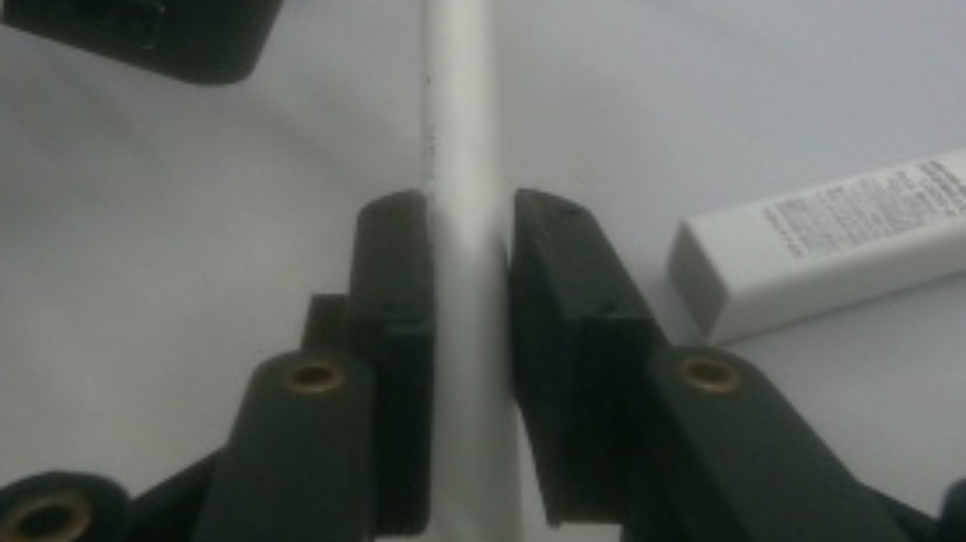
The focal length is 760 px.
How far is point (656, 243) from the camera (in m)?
0.166
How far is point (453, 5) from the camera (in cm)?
11.0
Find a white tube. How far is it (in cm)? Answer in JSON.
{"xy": [796, 253], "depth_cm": 13.9}
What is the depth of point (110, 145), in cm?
19.2
